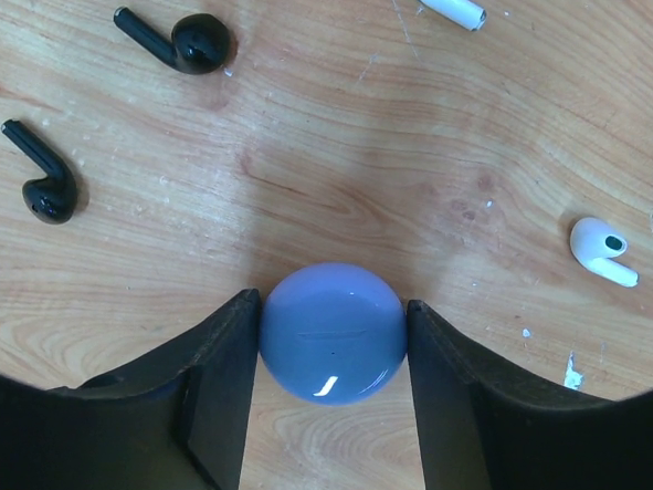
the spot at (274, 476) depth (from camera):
17.4 cm.
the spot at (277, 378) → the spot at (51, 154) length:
10.0 cm.
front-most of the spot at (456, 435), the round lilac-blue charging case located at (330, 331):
The spot at (456, 435).
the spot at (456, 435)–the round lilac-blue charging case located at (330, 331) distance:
5.5 cm.
